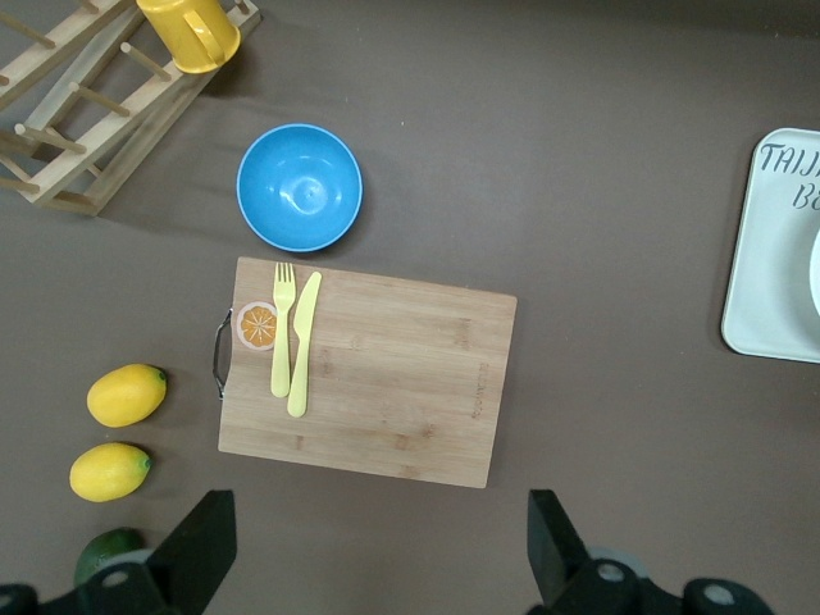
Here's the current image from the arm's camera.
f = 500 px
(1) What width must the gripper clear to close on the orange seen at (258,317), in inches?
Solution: approximately 1.9 in
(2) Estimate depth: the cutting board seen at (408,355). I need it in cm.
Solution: approximately 59.0 cm
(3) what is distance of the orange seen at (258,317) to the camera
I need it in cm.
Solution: approximately 58.3 cm
